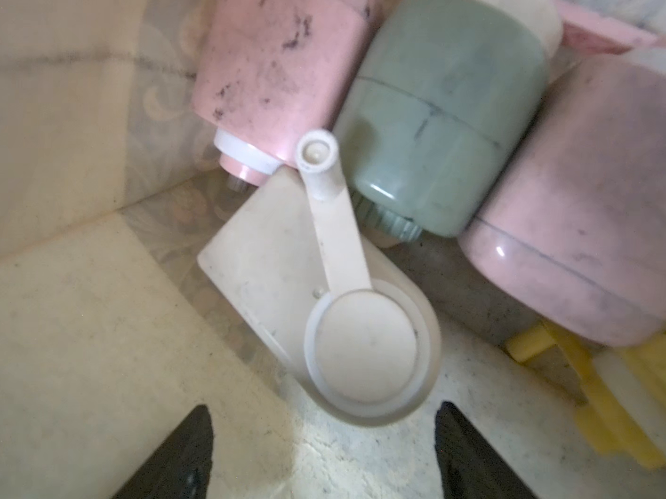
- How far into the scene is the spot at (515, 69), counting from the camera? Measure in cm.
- I'd say 9 cm.
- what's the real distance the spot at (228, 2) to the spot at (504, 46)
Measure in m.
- My estimate is 0.09 m.
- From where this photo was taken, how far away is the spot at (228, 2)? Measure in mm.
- I'd say 105 mm.
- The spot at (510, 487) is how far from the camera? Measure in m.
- The depth is 0.07 m.
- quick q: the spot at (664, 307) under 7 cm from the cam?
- no
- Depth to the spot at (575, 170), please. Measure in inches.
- Around 4 in.
